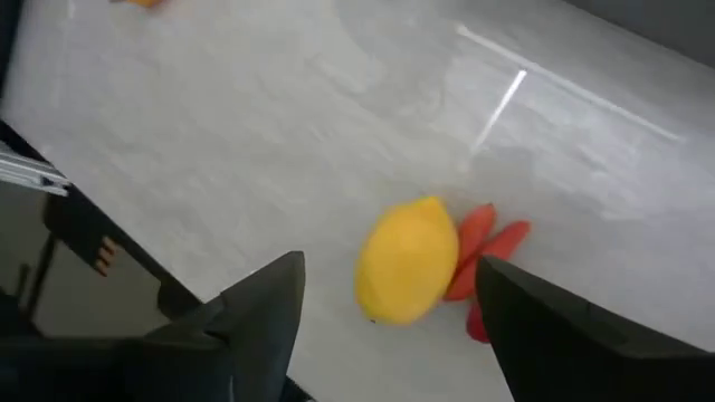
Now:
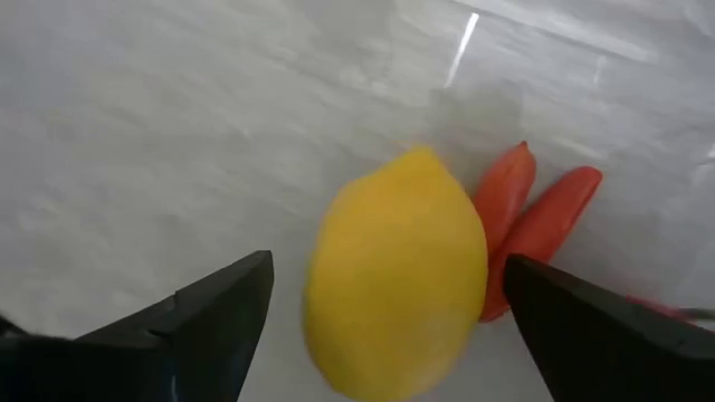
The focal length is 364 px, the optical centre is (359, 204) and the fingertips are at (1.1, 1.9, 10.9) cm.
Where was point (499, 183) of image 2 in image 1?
[472, 224]
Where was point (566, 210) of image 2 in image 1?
[508, 244]
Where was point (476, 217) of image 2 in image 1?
[456, 241]
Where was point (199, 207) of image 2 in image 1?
[291, 203]
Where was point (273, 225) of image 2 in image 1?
[337, 223]
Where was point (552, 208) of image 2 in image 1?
[501, 241]
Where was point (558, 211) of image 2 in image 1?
[503, 244]
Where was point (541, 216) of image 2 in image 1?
[495, 244]
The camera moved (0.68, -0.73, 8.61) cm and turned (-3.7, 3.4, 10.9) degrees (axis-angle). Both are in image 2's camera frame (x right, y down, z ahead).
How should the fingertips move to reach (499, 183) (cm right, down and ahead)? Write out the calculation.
Same point in image 1: (472, 224)
Lens distortion: small
Without the rotation = (472, 224) rotated by (3.7, -3.4, -10.9) degrees = (448, 181)
Parallax in x = 448 − 499 = -51 px
Pixels from centre = 448 − 359 = 89 px
Depth = (focal length × move right − pixels from centre × move ahead) ÷ parallax = (364 × 0.68 − 89 × 8.61) ÷ (-51) = (247.52 − 766.29) ÷ (-51) = -518.77 ÷ (-51) = 10.2 cm
Right of the camera = (x − centre x) × depth ÷ focal length = (499 − 359) × 10.2 ÷ 364 = 3.9 cm
Down from the camera = (y − centre y) × depth ÷ focal length = (183 − 204) × 10.2 ÷ 364 = -0.6 cm
From the fingertips = (right, down, depth) − fingertips = (3.9, -0.6, 10.2) − (1.1, 1.9, 10.9) = (2.8, -2.5, -0.7) cm
Between the fingers? no
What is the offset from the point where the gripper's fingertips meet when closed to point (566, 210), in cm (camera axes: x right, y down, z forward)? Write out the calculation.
Same point in image 1: (508, 244)
Lens distortion: small
Without the rotation = (508, 244) rotated by (3.7, -3.4, -10.9) degrees = (486, 194)
Parallax in x = 486 − 566 = -80 px
Pixels from centre = 486 − 359 = 127 px
Depth = (focal length × move right − pixels from centre × move ahead) ÷ parallax = (364 × 0.68 − 127 × 8.61) ÷ (-80) = (247.52 − 1093.47) ÷ (-80) = -845.95 ÷ (-80) = 10.6 cm
Right of the camera = (x − centre x) × depth ÷ focal length = (566 − 359) × 10.6 ÷ 364 = 6.0 cm
Down from the camera = (y − centre y) × depth ÷ focal length = (210 − 204) × 10.6 ÷ 364 = 0.2 cm
From the fingertips = (right, down, depth) − fingertips = (6.0, 0.2, 10.6) − (1.1, 1.9, 10.9) = (4.9, -1.7, -0.3) cm
Between the fingers? maybe
